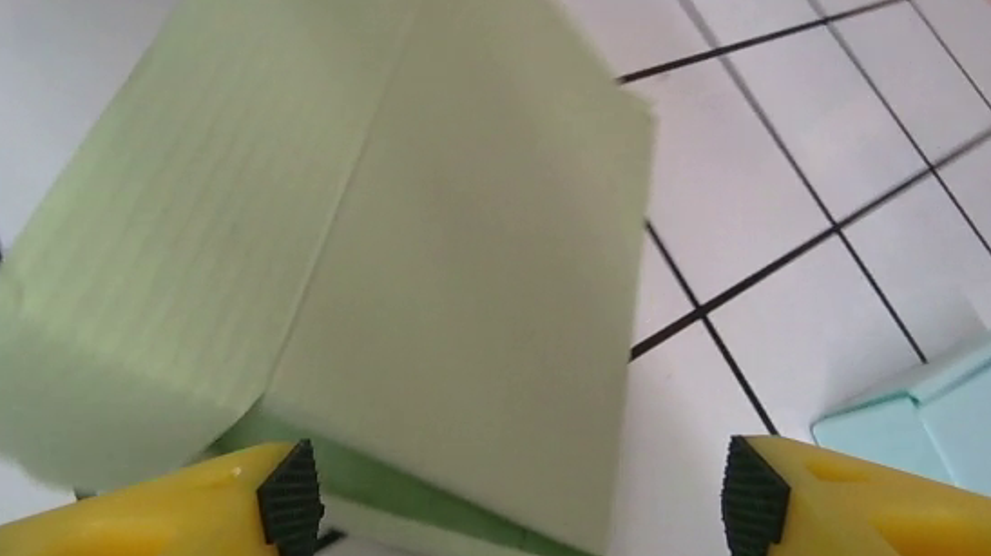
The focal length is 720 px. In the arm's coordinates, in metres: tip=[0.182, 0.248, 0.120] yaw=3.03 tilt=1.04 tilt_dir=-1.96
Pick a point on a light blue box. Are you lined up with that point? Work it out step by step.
Light blue box: pixel (977, 413)
Where the gripper would land if it went straight down: (330, 548)
Offset right in the picture ≈ 0.212 m
Offset up in the picture ≈ 0.044 m
Picture right, in the arm's axes = (cos(yaw), sin(yaw)) = (cos(3.03), sin(3.03)) = (-0.994, 0.111)
Picture up, in the arm's axes = (-sin(yaw), cos(yaw)) = (-0.111, -0.994)
Move = offset right * picture right + offset up * picture up = 0.212 * (-0.994, 0.111) + 0.044 * (-0.111, -0.994) = (-0.216, -0.020) m
New position = tip + move = (0.182, 0.248) + (-0.216, -0.020) = (-0.034, 0.228) m
Length of the move = sqrt((-0.216)^2 + (-0.020)^2) = 0.217 m
Lined up (within 0.02 m)? 0.217 >= 0.02, so no
